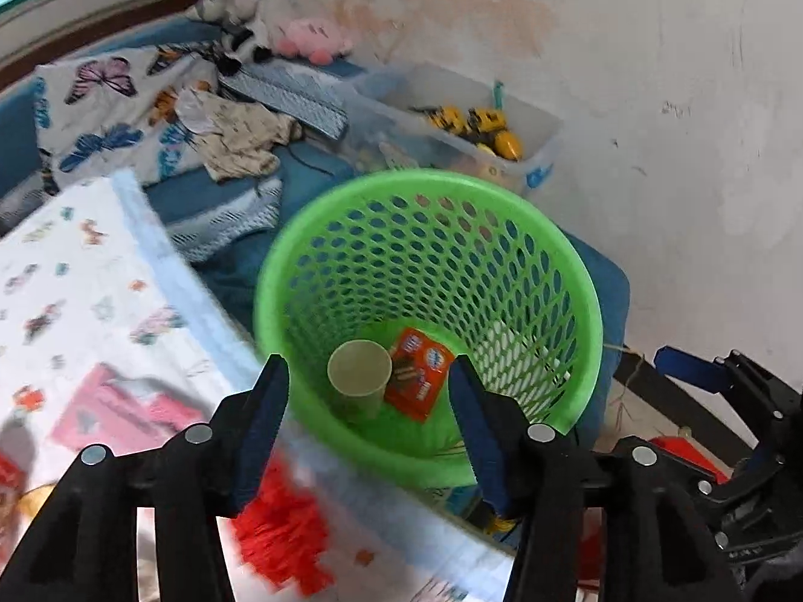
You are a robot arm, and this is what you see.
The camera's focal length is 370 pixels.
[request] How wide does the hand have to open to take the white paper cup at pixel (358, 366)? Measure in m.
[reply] 0.064 m.
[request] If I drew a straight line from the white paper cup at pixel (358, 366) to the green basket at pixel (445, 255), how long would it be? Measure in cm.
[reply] 15.8 cm.
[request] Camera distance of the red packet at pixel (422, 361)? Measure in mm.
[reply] 476 mm.
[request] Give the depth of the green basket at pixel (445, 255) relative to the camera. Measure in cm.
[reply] 41.0 cm.
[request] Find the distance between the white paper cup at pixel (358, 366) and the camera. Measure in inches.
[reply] 15.9 in.
